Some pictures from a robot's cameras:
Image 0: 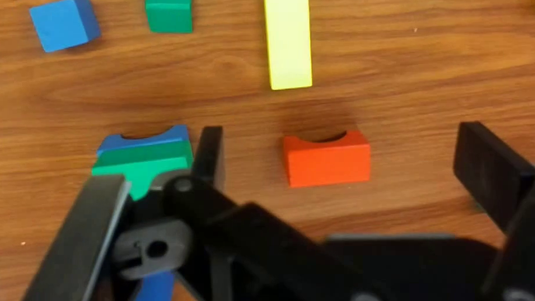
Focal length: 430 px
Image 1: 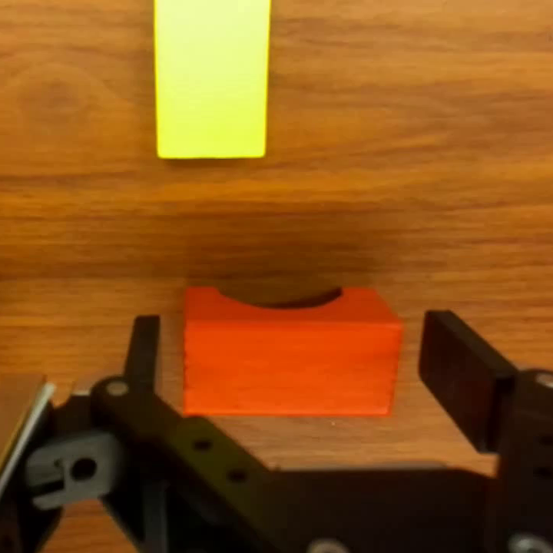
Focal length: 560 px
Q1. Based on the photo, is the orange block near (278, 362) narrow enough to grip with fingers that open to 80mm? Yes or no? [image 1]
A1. yes

